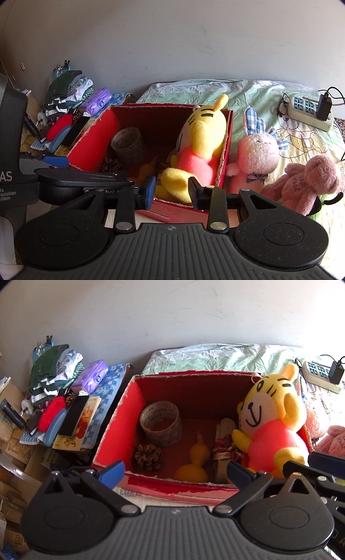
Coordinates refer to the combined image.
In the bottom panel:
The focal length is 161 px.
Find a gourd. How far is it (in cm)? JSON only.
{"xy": [194, 463], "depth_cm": 27.8}
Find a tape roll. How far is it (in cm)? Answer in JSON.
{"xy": [160, 424], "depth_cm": 38.5}
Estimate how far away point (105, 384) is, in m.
0.558
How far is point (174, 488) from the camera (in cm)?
17.3
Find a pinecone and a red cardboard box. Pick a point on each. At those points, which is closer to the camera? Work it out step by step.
Pinecone: pixel (148, 457), depth ≈ 29.3 cm
Red cardboard box: pixel (116, 429), depth ≈ 25.3 cm
Compare the depths: 25.3 < 29.3
Closer to the camera: red cardboard box
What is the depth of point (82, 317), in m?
0.533
